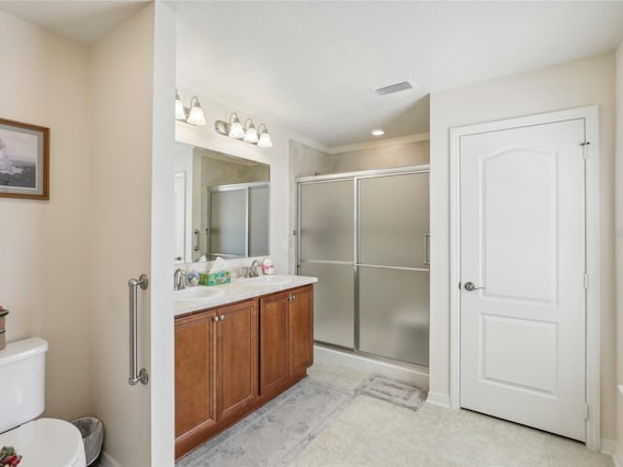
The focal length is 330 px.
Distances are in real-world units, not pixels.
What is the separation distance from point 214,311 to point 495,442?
198 centimetres

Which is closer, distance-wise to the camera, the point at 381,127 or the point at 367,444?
the point at 367,444

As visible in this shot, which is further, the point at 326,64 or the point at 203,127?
the point at 203,127

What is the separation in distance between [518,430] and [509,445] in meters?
0.23

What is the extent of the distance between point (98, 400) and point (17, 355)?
1.87 feet

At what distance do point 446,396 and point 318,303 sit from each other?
61.4 inches

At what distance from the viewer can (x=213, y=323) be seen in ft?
6.68

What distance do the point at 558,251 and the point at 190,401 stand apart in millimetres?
2496

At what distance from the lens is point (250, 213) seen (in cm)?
313

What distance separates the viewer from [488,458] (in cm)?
203

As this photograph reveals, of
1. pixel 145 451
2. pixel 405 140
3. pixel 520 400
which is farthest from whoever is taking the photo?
pixel 405 140

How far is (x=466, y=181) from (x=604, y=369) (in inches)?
56.5

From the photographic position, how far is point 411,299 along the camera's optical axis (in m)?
3.16

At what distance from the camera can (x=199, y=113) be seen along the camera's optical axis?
2.36 meters

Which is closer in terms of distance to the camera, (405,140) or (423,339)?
(423,339)

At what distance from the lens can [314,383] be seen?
298 cm

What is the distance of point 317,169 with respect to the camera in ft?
13.8

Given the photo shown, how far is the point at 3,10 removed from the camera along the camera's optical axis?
1615 millimetres

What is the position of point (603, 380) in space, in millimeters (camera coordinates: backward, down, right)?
(-2115, 900, 1777)

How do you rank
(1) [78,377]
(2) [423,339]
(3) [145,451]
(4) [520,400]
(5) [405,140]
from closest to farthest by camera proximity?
1. (3) [145,451]
2. (1) [78,377]
3. (4) [520,400]
4. (2) [423,339]
5. (5) [405,140]

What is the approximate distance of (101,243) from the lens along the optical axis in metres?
1.86

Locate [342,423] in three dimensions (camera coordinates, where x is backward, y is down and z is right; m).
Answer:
(-2.35, 1.34, 0.22)

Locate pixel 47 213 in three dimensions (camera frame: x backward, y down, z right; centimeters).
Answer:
(-179, -11, -147)
